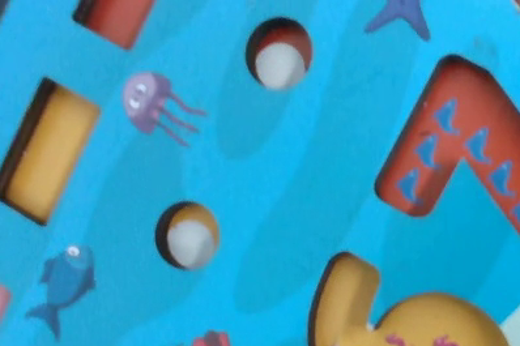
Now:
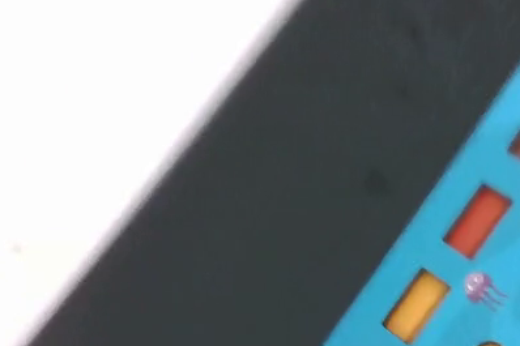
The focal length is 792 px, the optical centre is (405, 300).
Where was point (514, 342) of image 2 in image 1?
[227, 198]
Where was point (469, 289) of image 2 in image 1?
[133, 106]
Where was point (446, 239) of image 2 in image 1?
[80, 17]
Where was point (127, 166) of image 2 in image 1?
out of view
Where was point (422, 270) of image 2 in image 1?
[48, 83]
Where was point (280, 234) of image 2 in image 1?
out of view
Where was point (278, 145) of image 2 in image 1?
out of view
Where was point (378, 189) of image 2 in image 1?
out of view
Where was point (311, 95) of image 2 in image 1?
out of view
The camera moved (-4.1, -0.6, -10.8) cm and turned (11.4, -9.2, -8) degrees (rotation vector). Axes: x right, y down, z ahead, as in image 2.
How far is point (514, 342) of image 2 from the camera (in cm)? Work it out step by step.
Match in image 1: (227, 198)
Lens distortion: small
Corrected for the turn = (227, 198) rotated by (-11.4, 9.2, 8) degrees = (362, 342)
Parallax in x = 362 − 514 = -152 px
Pixels from centre = 362 − 405 = -43 px
Depth = (focal length × move right − pixels from centre × move ahead) / parallax = (792 × (-4.1) − (-43) × (-10.8)) / (-152) = (-3247.2 − 464.4) / (-152) = -3711.6 / (-152) = 24.4 cm
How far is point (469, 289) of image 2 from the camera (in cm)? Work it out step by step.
Match in image 1: (133, 106)
Lens distortion: small
Corrected for the turn = (133, 106) rotated by (-11.4, 9.2, 8) degrees = (292, 247)
Parallax in x = 292 − 469 = -177 px
Pixels from centre = 292 − 405 = -113 px
Depth = (focal length × move right − pixels from centre × move ahead) / parallax = (792 × (-4.1) − (-113) × (-10.8)) / (-177) = (-3247.2 − 1220.4) / (-177) = -4467.6 / (-177) = 25.2 cm
